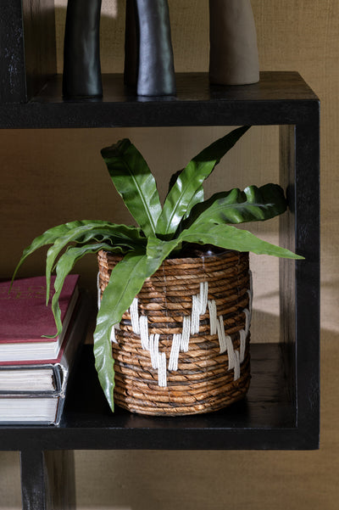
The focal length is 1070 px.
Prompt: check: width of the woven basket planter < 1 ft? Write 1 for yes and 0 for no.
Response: 1

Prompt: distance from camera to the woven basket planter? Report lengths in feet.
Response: 4.1 ft

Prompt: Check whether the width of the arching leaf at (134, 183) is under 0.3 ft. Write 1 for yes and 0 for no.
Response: 1

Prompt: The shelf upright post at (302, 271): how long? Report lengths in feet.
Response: 1.3 ft

